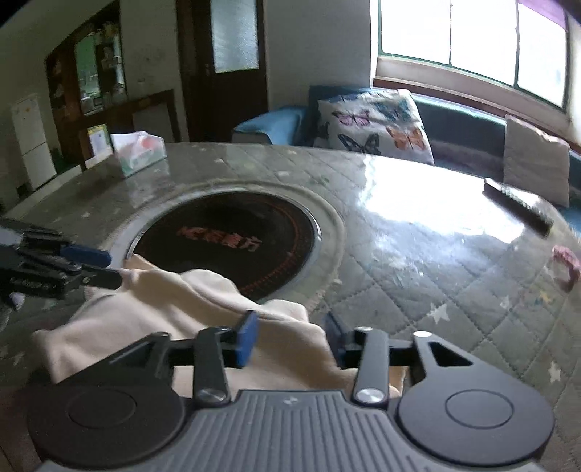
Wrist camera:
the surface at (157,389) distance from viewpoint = 5.3 cm.
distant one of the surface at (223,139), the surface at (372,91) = The surface at (223,139).
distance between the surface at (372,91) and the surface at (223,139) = 144.6 cm.
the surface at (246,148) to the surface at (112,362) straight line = 57.3 cm.
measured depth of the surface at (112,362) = 6.1 cm.
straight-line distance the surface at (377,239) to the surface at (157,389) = 28.4 cm.
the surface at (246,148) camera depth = 56.9 cm.
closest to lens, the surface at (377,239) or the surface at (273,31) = The surface at (377,239).
